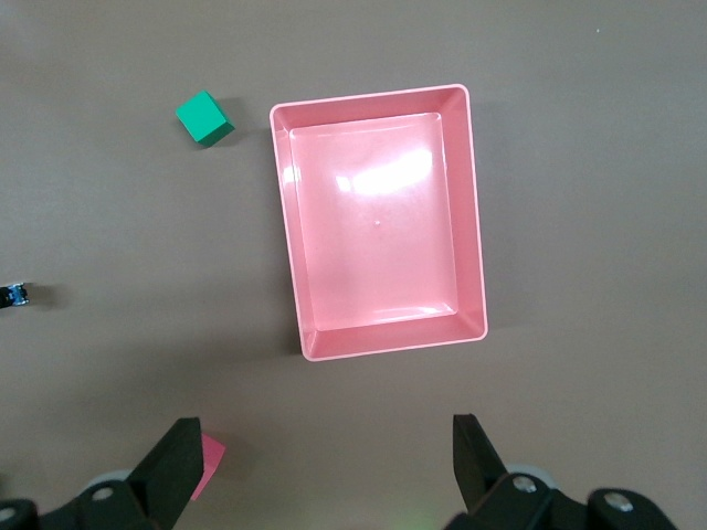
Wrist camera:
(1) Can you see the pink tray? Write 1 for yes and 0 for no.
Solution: 1
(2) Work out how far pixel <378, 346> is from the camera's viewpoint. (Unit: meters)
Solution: 0.575 meters
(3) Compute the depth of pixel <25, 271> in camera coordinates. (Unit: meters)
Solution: 0.618 meters
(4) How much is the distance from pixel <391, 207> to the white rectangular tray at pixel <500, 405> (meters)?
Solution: white rectangular tray not found
